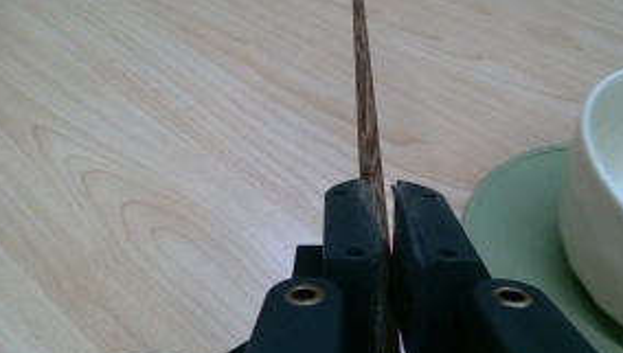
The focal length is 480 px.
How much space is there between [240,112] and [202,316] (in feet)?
0.395

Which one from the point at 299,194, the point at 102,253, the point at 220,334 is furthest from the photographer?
the point at 299,194

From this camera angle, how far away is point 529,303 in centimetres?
6.8

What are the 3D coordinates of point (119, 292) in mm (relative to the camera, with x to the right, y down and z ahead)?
(-74, 45, 187)

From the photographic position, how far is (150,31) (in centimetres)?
31.7

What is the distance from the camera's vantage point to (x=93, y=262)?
0.197m

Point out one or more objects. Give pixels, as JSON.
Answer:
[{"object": "thin wooden chopstick", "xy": [367, 130]}]

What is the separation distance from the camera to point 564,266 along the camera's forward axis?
0.633ft

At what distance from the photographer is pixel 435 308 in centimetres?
7.5

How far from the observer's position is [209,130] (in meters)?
0.253

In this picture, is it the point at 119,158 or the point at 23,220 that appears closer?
the point at 23,220

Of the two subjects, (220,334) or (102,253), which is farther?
(102,253)

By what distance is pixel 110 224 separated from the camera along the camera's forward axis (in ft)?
0.689

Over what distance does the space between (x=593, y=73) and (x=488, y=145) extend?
114 millimetres

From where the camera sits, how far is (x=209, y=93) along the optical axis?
0.901ft

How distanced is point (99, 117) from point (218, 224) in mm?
99

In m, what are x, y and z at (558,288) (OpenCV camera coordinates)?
(0.101, 0.046, 0.186)

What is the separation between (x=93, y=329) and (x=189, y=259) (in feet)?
0.141
